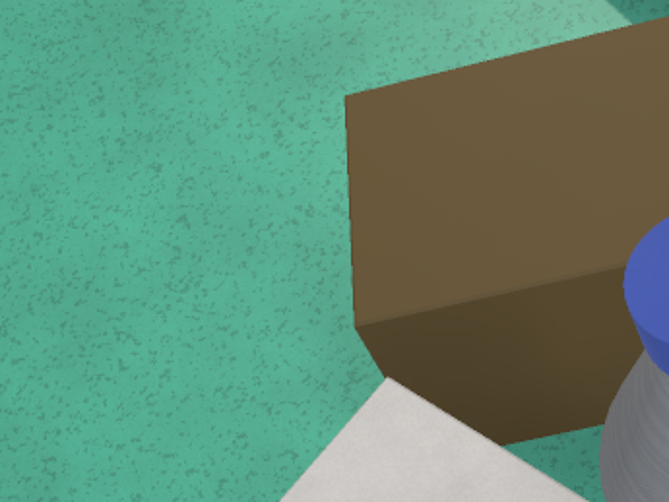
Quick one: point <117, 121> or point <414, 326>, which is farther out from the camera?
Answer:
point <117, 121>
I need to know if the box at <605, 152> is closer than 130 cm to the camera. Answer yes or no.
Answer:
yes
Using depth, how far is point <414, 326> from the box at <605, 152>? I need it in cm. A rough figure will do. Digits only.
Answer:
7
